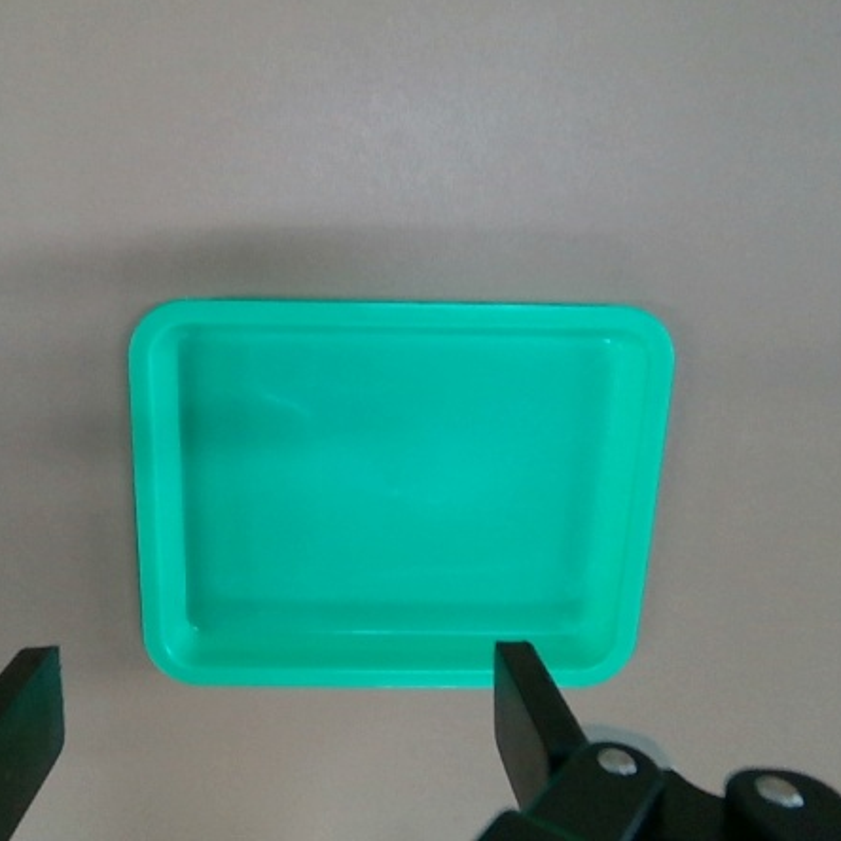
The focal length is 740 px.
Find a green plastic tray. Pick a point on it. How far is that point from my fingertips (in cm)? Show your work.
Where the fingertips would meet: pixel (278, 656), depth ≈ 16.4 cm
Green plastic tray: pixel (387, 489), depth ≈ 49.3 cm
Forward = object depth - fingertip depth = 49.3 - 16.4 = 32.9 cm
Right of the fingertips ≈ 5.1 cm
Down from the fingertips ≈ 0.7 cm
Distance = √(forward² + right² + down²) = √(32.9² + 5.1² + 0.7²) = 33.3 cm
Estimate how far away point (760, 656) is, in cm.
52.7
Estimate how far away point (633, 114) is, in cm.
43.4
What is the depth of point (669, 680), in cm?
53.1
